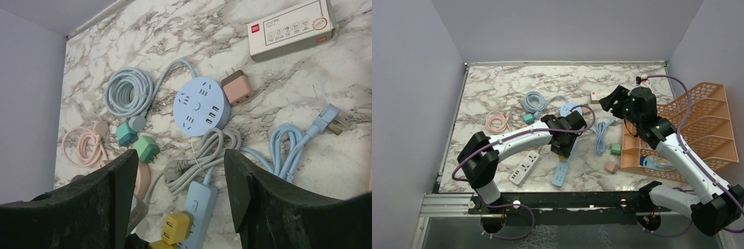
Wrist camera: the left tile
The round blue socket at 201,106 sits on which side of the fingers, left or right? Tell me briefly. Right, no doubt.
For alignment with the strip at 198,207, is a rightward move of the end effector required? Yes
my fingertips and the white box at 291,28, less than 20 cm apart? No
